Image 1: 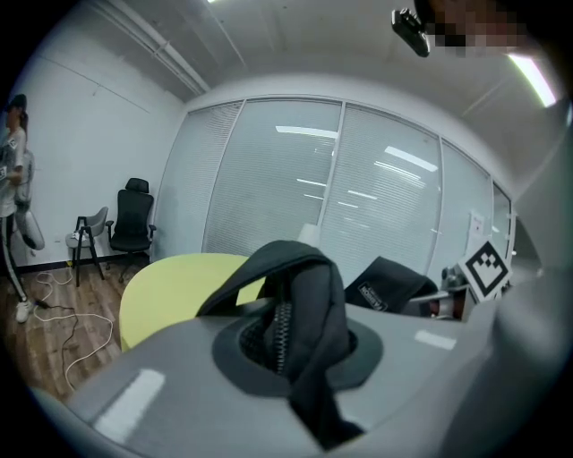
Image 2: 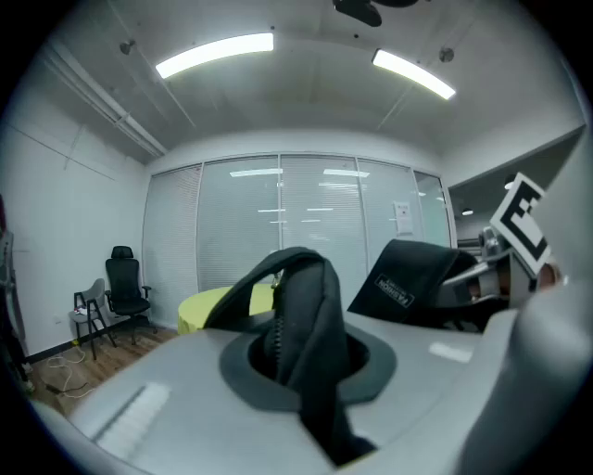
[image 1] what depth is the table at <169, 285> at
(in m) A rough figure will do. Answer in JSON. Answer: {"result_m": 0.43}
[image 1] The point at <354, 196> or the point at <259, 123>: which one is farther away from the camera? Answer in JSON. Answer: {"result": "point at <259, 123>"}
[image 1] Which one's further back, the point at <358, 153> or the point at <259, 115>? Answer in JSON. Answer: {"result": "point at <259, 115>"}
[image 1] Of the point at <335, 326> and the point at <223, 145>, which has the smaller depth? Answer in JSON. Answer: {"result": "point at <335, 326>"}
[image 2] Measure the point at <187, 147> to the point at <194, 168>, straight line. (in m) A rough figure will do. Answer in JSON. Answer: {"result_m": 0.52}
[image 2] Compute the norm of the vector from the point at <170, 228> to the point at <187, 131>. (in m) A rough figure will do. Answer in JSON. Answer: {"result_m": 1.76}
